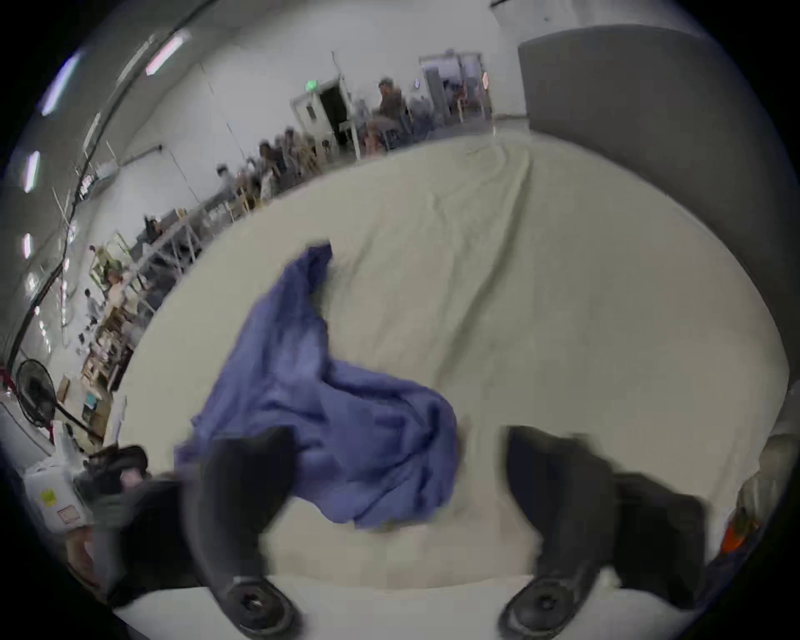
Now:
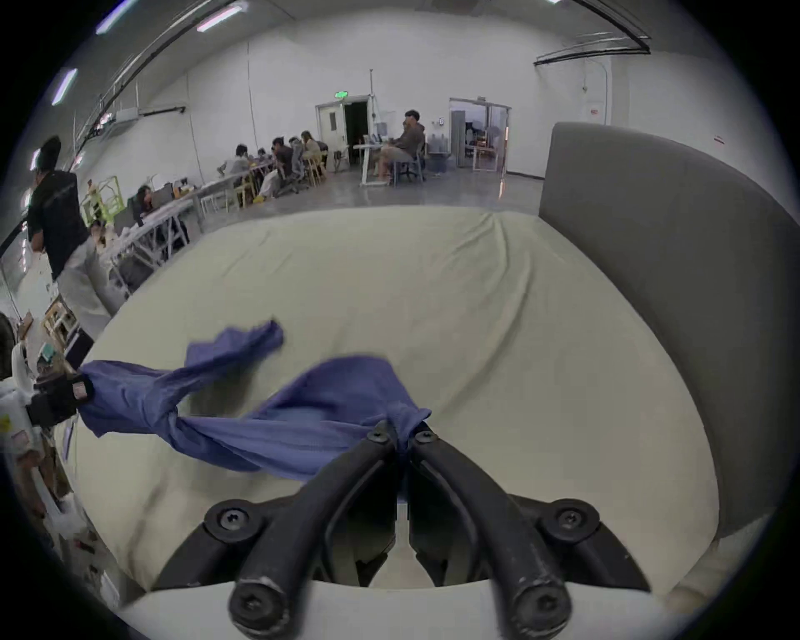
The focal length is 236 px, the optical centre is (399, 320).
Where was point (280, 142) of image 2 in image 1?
[266, 145]
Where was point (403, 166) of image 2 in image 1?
[392, 134]
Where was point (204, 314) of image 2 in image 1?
[242, 264]
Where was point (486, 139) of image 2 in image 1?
[466, 92]
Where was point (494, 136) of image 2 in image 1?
[473, 86]
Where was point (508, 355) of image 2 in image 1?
[527, 201]
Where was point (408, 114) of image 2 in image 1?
[381, 84]
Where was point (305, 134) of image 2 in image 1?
[288, 131]
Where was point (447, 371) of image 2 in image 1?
[476, 216]
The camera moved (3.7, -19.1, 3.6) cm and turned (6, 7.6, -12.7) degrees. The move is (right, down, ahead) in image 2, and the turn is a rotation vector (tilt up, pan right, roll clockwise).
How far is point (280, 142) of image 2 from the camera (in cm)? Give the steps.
In image 1: (266, 145)
Lens distortion: too large to triangulate
Depth by eye ≈ 316.0 cm
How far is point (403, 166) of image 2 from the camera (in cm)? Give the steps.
In image 1: (392, 134)
Lens distortion: too large to triangulate
Depth by eye ≈ 370.2 cm
